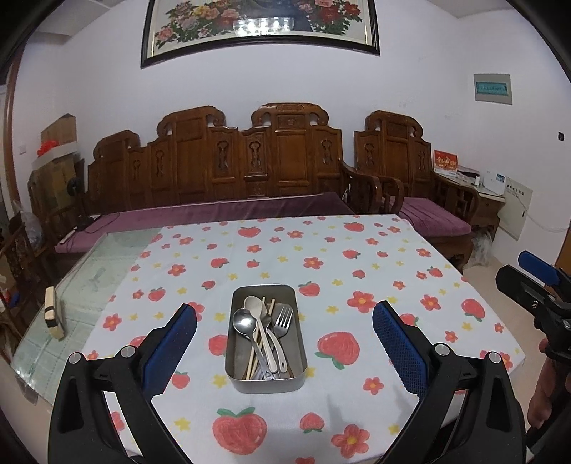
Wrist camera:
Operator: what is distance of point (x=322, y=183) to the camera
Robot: 1.44m
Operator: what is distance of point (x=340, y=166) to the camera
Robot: 1.39m
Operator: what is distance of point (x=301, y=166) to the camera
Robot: 1.41m
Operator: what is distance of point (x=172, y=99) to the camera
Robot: 1.18m
